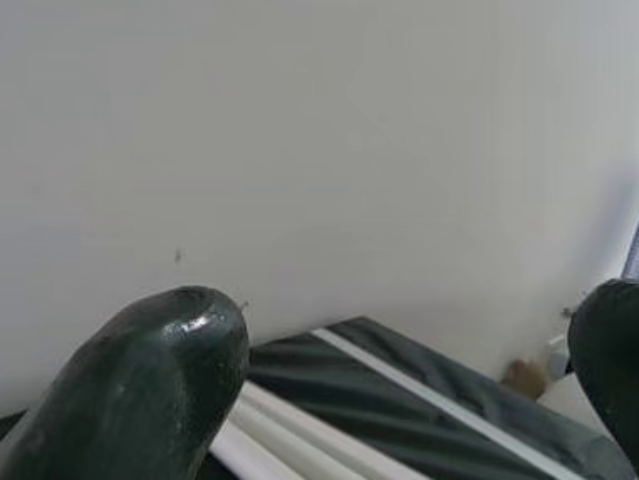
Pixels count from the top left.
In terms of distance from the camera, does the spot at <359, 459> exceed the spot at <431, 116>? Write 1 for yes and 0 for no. 0
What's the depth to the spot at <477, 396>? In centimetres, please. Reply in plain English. About 80.8 centimetres from the camera.
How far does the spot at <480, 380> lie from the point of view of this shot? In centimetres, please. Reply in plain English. The depth is 83.8 centimetres.
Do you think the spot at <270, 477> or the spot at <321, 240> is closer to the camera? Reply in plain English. The spot at <270, 477> is in front.
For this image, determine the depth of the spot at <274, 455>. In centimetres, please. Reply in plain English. About 57.4 centimetres.
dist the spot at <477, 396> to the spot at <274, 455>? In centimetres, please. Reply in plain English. Roughly 32.8 centimetres in a straight line.
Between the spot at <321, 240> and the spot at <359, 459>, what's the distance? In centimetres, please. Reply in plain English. I'd say 35.1 centimetres.
